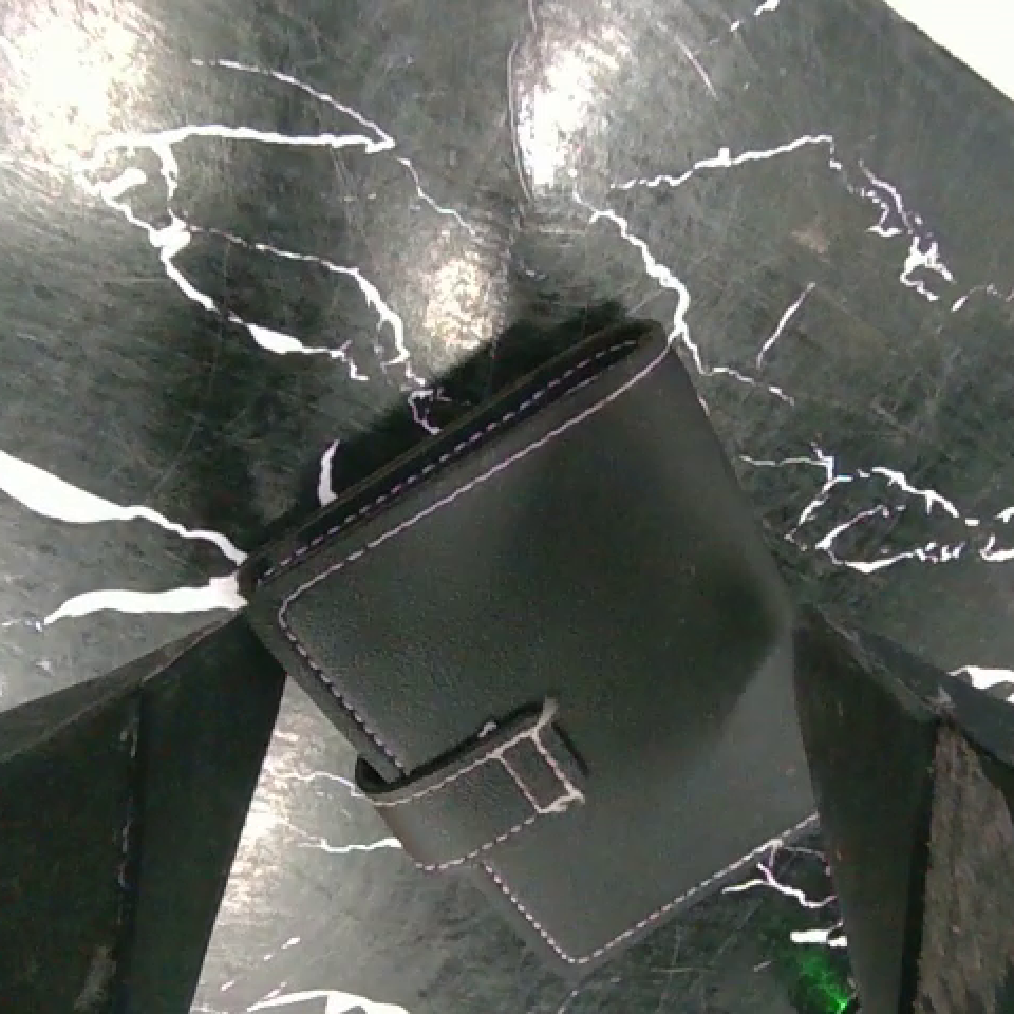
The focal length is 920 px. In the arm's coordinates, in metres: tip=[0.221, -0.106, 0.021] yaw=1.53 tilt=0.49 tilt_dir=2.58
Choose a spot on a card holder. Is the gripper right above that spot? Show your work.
Card holder: pixel (522, 613)
Spot straight below the gripper: (530, 624)
Error right in the image ≈ -0.003 m
Error up in the image ≈ 0.008 m
Image right, in the arm's axes = (cos(yaw), sin(yaw)) = (cos(1.53), sin(1.53)) = (0.041, 0.999)
Image up, in the arm's axes = (-sin(yaw), cos(yaw)) = (-0.999, 0.041)
Move = error right × image right + error up × image up = -0.003 × (0.041, 0.999) + 0.008 × (-0.999, 0.041) = (-0.008, -0.003) m
New position = tip + move = (0.221, -0.106) + (-0.008, -0.003) = (0.213, -0.109) m
Distance to move = √((-0.008)² + (-0.003)²) = 0.009 m
Lined up (within 0.02 m)? 0.009 < 0.02, so yes
